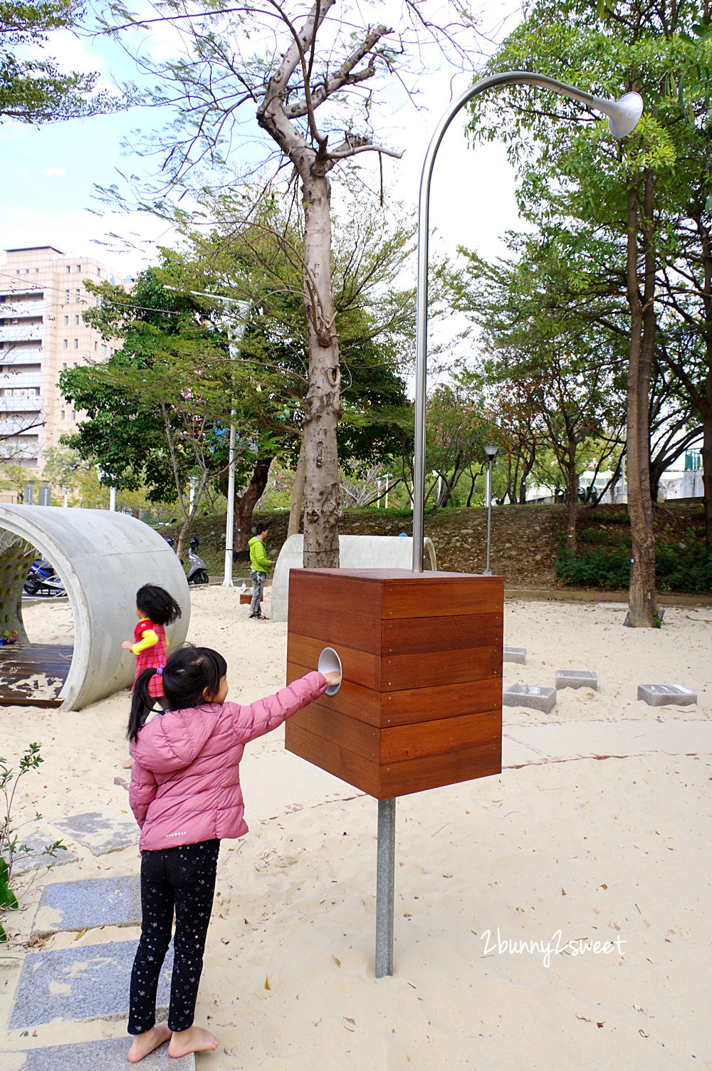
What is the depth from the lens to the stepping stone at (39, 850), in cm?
360.9
